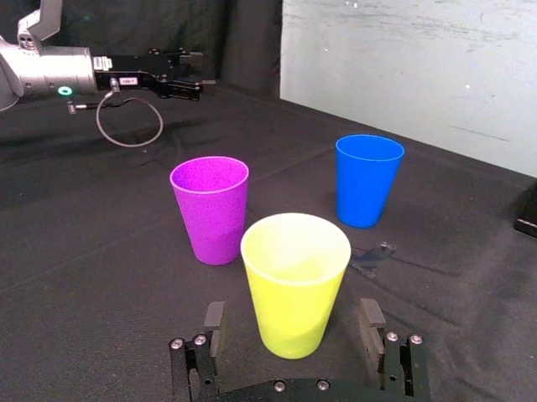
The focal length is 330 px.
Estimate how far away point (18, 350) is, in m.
0.223
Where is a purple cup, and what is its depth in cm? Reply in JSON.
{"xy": [210, 184], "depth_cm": 30.2}
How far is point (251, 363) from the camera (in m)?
0.217
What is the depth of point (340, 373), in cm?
21.1
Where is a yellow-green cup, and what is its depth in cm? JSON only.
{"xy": [295, 253], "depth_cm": 22.2}
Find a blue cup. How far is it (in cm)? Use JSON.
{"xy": [358, 192], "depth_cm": 31.2}
